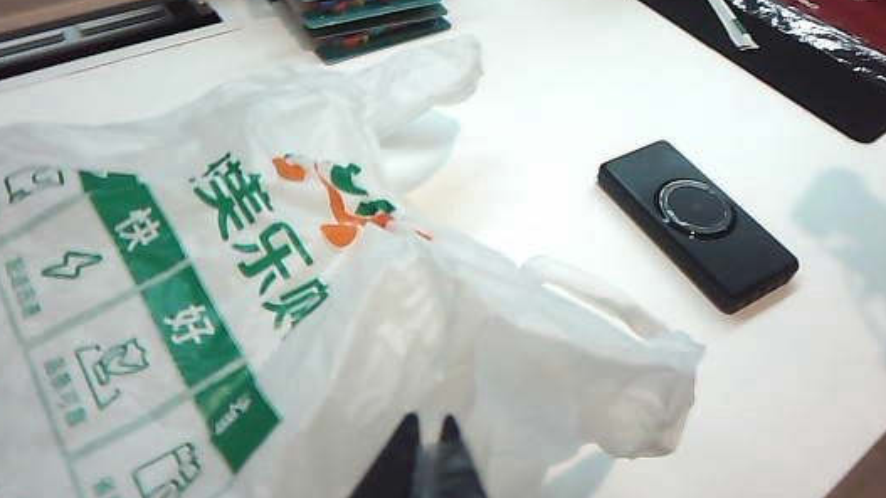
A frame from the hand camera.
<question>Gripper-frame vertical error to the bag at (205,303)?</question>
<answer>12.3 centimeters down.</answer>
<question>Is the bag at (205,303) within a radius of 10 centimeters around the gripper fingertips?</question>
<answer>Nope.</answer>
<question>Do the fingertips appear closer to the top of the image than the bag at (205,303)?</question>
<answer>Nope.</answer>
